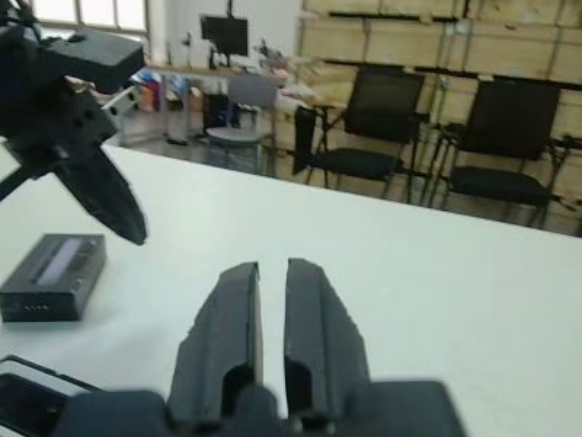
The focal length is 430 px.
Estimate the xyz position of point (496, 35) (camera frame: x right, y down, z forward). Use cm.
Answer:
(115.5, -101.1, 267.1)

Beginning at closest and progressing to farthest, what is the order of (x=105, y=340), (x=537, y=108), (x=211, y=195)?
(x=105, y=340) < (x=211, y=195) < (x=537, y=108)

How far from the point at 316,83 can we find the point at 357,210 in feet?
8.939

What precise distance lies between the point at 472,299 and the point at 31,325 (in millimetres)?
386

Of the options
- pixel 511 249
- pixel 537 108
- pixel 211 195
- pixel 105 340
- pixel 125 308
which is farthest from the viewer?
pixel 537 108

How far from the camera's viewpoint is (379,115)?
2719 millimetres

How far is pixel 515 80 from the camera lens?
2.555m

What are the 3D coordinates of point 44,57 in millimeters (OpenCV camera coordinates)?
(-145, -94, 264)

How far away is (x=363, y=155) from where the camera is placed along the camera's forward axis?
260.8 centimetres

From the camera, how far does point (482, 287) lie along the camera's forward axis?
44.6cm

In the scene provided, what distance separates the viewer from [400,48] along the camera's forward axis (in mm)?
3032

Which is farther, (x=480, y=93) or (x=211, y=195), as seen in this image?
(x=480, y=93)

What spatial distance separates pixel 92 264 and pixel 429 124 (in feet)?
8.846

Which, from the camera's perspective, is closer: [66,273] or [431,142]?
[66,273]

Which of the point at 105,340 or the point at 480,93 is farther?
the point at 480,93

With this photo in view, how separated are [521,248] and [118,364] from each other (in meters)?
0.515

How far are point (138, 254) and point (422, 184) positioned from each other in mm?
2527

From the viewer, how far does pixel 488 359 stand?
0.325 meters

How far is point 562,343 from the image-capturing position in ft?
1.181

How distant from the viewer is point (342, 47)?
3248 mm

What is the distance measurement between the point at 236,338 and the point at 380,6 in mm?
3366

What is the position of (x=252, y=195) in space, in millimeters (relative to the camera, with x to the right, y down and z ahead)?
(-60, -34, 682)

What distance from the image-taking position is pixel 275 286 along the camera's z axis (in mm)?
397
